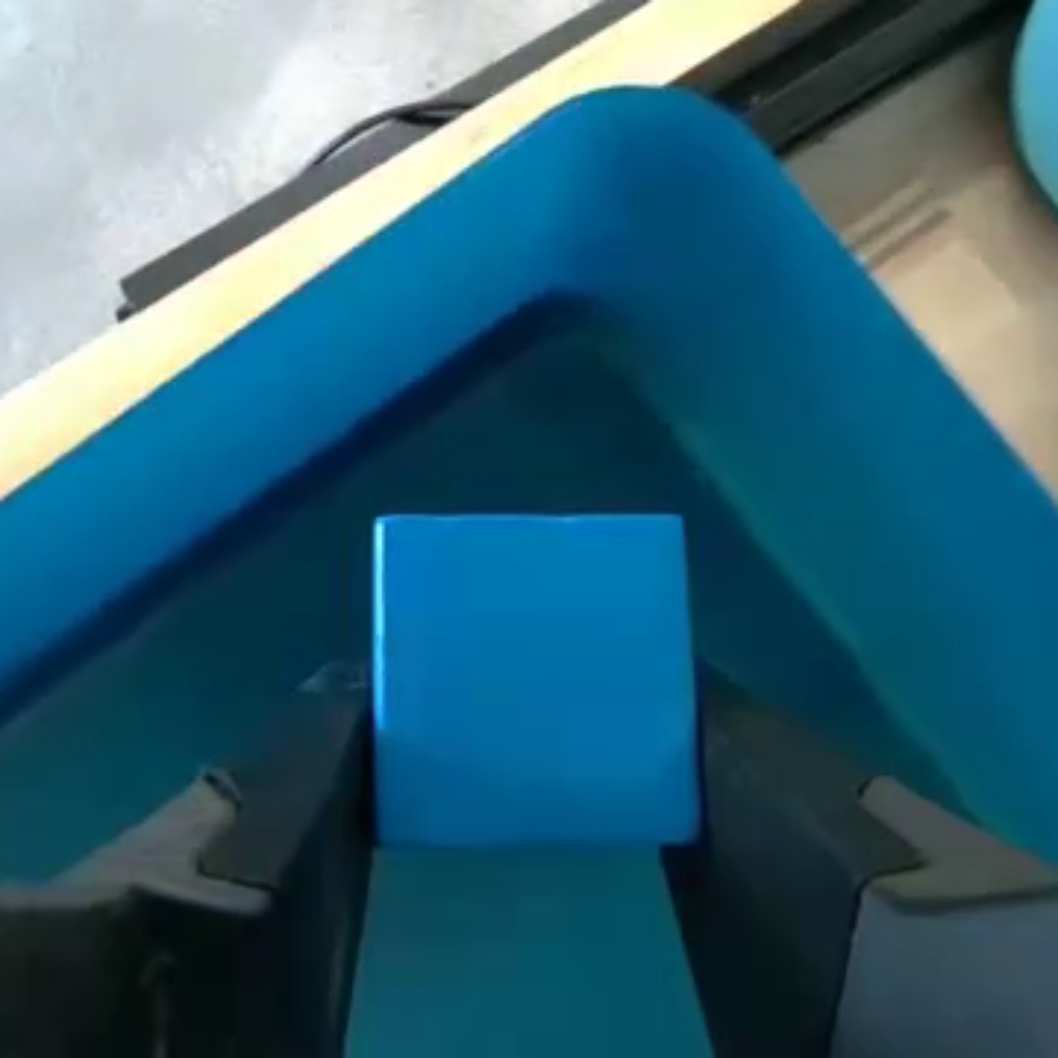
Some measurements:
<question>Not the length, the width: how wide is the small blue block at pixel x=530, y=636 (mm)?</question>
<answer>29</answer>
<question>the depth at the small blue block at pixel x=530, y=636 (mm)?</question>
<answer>86</answer>
